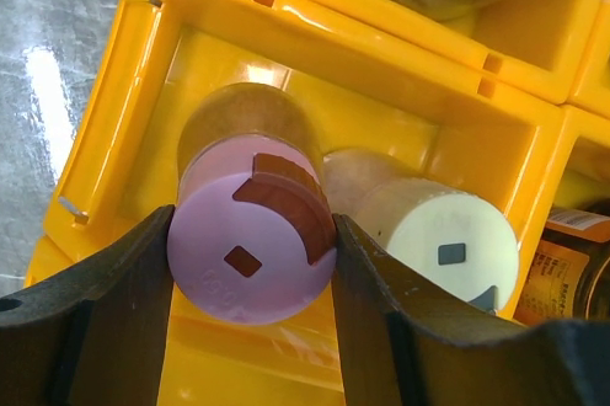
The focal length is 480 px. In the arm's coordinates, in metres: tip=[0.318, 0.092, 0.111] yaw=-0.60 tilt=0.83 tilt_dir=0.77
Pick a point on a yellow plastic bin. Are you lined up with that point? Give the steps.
Yellow plastic bin: pixel (534, 51)
Spot straight below the gripper: (258, 222)
Gap right in the picture ≈ 0.120 m
Gap up in the picture ≈ 0.062 m
Picture right, in the arm's axes = (cos(yaw), sin(yaw)) = (cos(-0.60), sin(-0.60)) = (0.825, -0.565)
Picture up, in the arm's axes = (-sin(yaw), cos(yaw)) = (0.565, 0.825)
Move = gap right * picture right + gap up * picture up = 0.120 * (0.825, -0.565) + 0.062 * (0.565, 0.825) = (0.134, -0.017) m
New position = tip + move = (0.318, 0.092) + (0.134, -0.017) = (0.452, 0.075) m
Distance to move = sqrt(0.134^2 + (-0.017)^2) = 0.135 m
Lined up (within 0.02 m)? 0.135 >= 0.02, so no
